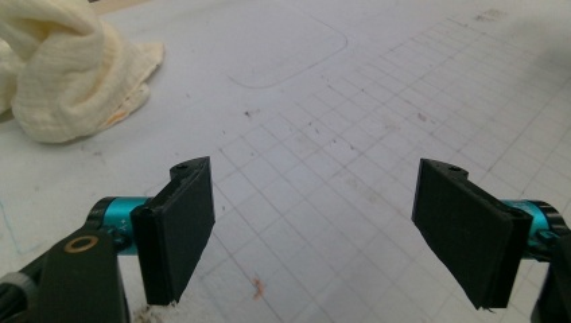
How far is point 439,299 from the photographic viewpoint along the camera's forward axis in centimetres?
15.7

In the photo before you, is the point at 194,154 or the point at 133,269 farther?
the point at 194,154

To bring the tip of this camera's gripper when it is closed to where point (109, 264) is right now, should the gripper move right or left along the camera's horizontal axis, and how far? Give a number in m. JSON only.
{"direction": "left", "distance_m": 0.044}

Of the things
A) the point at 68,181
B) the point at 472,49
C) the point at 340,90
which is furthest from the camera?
the point at 472,49

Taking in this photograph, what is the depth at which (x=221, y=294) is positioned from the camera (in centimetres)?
15.5

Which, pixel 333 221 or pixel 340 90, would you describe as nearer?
pixel 333 221

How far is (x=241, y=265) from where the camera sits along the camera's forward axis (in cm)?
16.5

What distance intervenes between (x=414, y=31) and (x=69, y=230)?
38.3 cm

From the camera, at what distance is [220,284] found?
15.8cm

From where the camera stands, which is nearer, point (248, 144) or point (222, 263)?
point (222, 263)

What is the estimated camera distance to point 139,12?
1.141 feet

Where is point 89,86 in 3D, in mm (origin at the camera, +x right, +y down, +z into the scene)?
(-144, -55, 212)

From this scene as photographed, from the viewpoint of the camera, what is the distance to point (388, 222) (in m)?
0.185

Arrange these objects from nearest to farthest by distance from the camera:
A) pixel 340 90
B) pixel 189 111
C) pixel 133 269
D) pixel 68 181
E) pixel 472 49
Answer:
pixel 133 269, pixel 68 181, pixel 189 111, pixel 340 90, pixel 472 49

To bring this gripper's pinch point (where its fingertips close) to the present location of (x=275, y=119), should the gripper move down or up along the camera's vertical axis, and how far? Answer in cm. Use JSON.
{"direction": "up", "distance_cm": 4.2}

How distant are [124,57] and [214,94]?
0.251 feet

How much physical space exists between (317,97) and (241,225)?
5.36 inches

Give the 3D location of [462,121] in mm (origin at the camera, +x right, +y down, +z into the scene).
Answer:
(150, -34, 247)

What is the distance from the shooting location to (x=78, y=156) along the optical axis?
20.9cm

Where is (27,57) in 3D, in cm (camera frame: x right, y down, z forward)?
(-17.6, -7.1, 19.8)

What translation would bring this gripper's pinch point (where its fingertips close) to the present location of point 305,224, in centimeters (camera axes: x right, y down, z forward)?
(0.2, 3.2, 6.9)

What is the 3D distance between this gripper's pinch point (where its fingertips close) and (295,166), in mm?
97

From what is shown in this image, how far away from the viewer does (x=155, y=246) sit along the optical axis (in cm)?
6.8

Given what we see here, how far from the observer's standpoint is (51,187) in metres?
0.193

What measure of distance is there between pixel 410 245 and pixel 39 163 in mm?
256

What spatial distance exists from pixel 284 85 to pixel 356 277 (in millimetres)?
176

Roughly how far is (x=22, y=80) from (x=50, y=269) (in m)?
0.208
